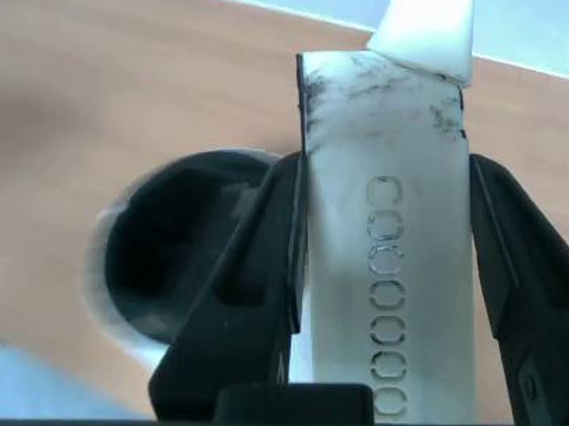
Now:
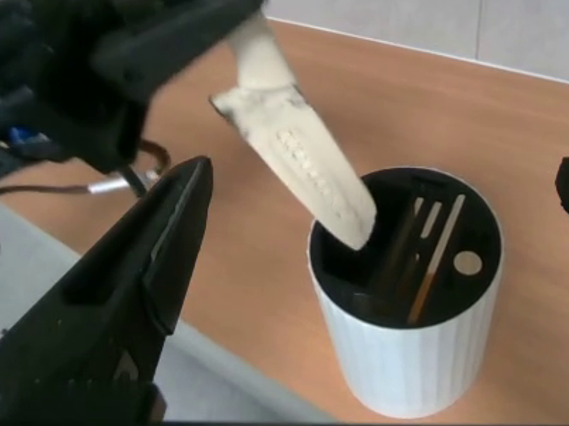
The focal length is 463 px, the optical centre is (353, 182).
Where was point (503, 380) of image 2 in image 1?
hidden
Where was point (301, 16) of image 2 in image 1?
out of view
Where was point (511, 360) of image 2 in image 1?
hidden
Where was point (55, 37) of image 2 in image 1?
out of view
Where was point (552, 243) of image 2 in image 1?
hidden
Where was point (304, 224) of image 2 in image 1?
hidden
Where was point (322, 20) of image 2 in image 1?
out of view
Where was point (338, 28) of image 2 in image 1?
out of view
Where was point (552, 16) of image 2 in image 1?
out of view
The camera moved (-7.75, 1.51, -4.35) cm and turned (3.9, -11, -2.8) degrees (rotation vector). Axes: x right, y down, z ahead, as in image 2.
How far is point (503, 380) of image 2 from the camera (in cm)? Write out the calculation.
Same point in image 1: hidden, so can't triangulate
Estimated depth: about 45.8 cm
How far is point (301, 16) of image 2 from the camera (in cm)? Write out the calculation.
Same point in image 1: out of view, so can't triangulate
Estimated depth: about 89.9 cm
